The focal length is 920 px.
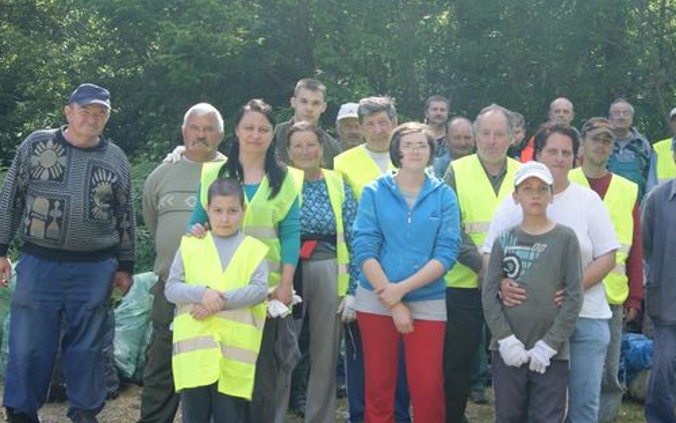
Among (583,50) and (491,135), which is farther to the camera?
(583,50)

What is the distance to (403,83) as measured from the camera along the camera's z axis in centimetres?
1442

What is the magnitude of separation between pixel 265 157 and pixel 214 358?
3.79ft

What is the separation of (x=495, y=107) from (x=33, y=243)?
9.17 feet

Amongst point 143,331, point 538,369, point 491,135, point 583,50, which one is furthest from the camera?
point 583,50

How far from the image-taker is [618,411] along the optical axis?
593 cm

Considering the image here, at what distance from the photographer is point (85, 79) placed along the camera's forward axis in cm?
1671

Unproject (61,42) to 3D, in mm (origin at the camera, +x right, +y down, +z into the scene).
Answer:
(-6023, -3694, 20441)

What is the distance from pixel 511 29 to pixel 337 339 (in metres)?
9.19

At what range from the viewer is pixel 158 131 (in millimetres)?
15705

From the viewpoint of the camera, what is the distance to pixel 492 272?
459cm

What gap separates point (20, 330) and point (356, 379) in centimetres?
198

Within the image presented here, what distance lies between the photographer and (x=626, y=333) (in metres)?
7.11

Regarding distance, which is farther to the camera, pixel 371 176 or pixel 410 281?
pixel 371 176

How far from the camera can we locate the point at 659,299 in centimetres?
558

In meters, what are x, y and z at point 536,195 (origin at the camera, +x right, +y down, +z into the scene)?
(0.97, -0.08, 4.46)

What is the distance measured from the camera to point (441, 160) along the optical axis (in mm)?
7206

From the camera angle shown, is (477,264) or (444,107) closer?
(477,264)

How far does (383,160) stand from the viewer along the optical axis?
586 cm

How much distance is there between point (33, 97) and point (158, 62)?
290 inches

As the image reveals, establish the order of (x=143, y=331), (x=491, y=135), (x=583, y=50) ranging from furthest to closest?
(x=583, y=50)
(x=143, y=331)
(x=491, y=135)

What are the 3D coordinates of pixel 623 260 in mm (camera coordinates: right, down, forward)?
(1650, 282, 5236)

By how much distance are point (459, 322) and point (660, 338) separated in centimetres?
140
